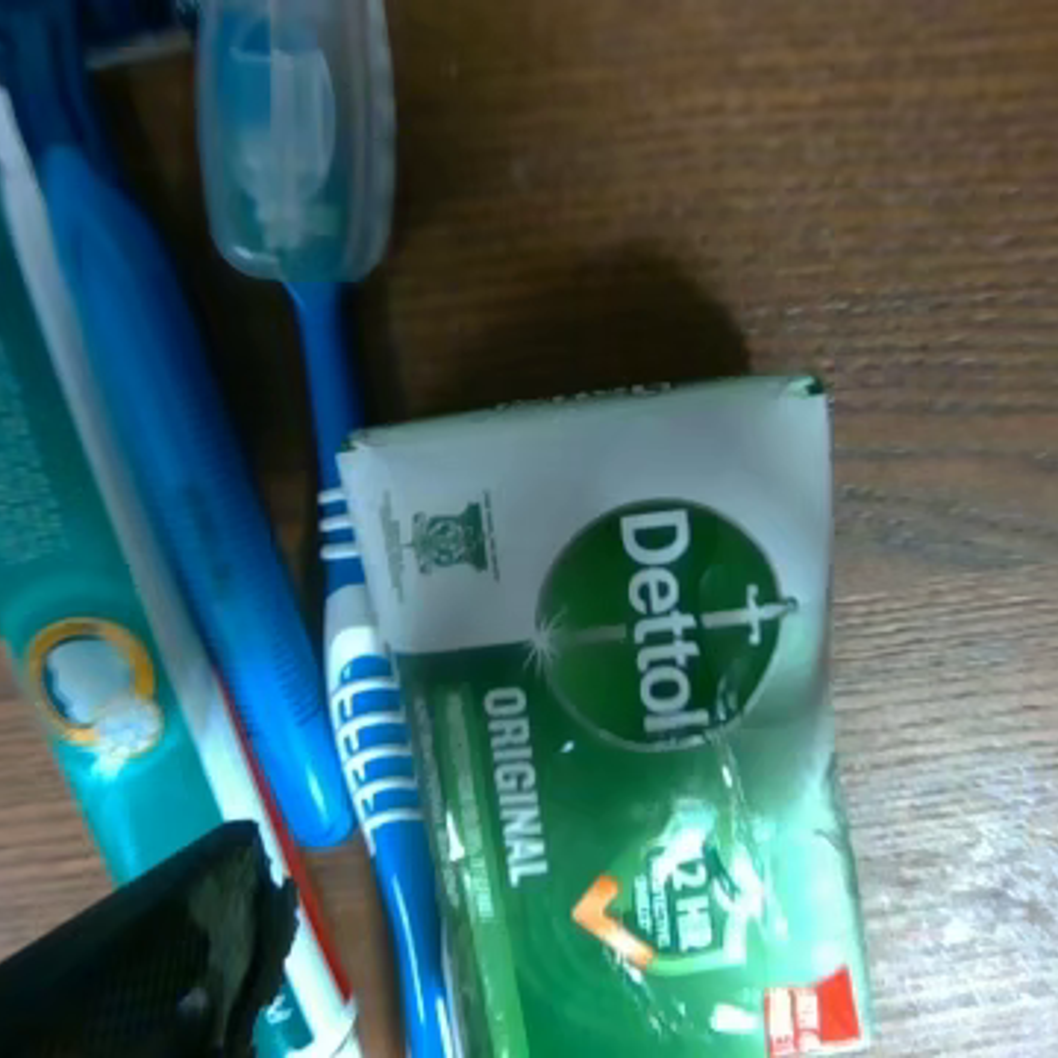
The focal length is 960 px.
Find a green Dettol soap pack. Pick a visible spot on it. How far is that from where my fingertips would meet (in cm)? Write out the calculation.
Where the fingertips would meet: at (635, 875), depth ≈ 9.5 cm
Green Dettol soap pack: at (592, 530), depth ≈ 10.4 cm
Forward = object depth - fingertip depth = 10.4 - 9.5 = 0.9 cm
Right of the fingertips ≈ -0.5 cm
Down from the fingertips ≈ -3.4 cm
Total distance = sqrt(forward^2 + right^2 + down^2) = sqrt(0.9^2 + (-0.5)^2 + (-3.4)^2) = 3.6 cm
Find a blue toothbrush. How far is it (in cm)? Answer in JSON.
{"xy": [298, 60], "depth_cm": 10.0}
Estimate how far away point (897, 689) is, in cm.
14.3
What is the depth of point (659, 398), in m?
0.105
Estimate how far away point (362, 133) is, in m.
0.105
